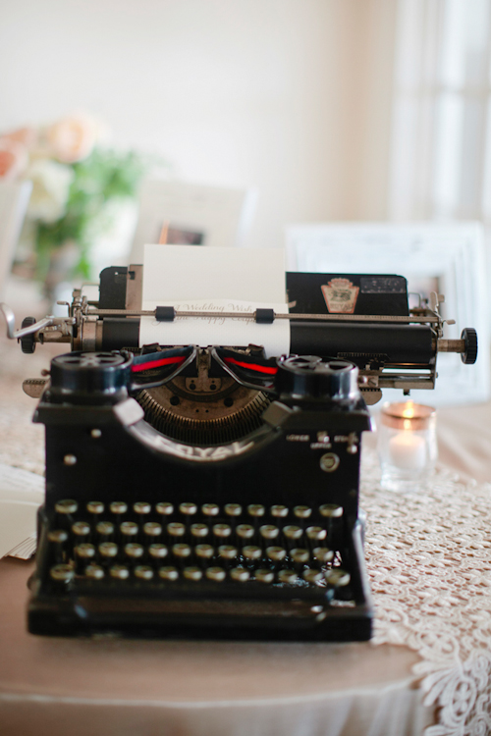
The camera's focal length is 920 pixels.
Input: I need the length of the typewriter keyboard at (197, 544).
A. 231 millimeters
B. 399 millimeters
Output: A
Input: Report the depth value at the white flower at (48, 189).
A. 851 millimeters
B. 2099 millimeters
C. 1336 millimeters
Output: C
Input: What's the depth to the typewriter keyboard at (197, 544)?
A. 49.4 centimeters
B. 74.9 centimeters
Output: B
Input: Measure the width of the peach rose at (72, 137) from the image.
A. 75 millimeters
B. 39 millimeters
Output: A
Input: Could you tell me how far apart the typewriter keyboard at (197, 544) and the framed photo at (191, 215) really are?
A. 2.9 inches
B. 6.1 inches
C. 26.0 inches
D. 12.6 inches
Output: C
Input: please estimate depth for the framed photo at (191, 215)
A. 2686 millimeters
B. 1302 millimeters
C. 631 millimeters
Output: B
